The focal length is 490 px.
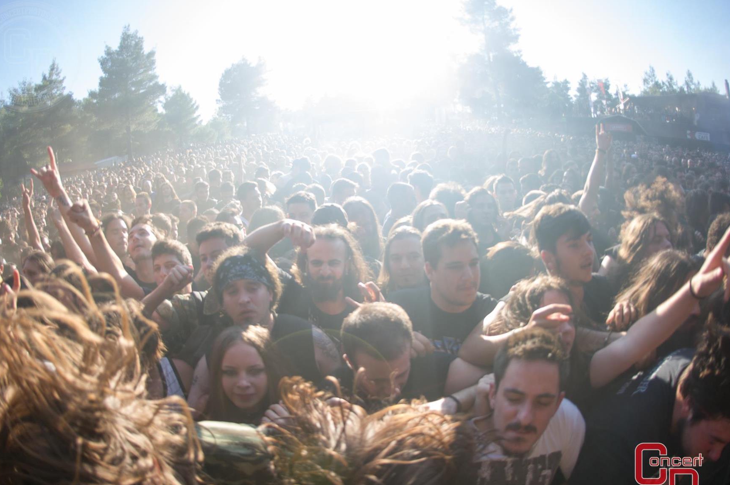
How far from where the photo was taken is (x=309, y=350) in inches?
110

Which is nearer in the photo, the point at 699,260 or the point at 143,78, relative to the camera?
the point at 699,260

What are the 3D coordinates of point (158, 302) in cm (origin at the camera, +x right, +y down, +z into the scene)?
(-127, 37, 298)

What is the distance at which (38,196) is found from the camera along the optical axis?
789 inches

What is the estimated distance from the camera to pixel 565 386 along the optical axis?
2157mm

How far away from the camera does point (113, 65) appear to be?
4071cm

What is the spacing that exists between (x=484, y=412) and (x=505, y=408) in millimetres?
168

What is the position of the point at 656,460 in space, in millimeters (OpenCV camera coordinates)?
(1206, 904, 2077)

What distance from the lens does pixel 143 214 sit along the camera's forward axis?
6905 millimetres

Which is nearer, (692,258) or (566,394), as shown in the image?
(566,394)

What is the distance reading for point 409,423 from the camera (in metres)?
1.49

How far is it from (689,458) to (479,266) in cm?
214

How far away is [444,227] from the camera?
3383 millimetres

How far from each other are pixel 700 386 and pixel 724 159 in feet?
73.2

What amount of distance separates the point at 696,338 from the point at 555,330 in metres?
0.84

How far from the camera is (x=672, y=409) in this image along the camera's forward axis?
215cm

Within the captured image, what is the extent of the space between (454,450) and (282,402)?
0.84 metres

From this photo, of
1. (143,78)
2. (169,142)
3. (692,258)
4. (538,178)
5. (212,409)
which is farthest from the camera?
(169,142)

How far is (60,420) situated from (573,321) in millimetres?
2132

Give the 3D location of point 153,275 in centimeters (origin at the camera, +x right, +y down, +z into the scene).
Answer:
(-177, 28, 408)

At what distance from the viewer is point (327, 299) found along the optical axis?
3472 mm

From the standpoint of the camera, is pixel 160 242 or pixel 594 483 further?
pixel 160 242

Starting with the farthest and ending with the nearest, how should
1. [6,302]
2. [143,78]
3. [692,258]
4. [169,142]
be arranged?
[169,142]
[143,78]
[692,258]
[6,302]
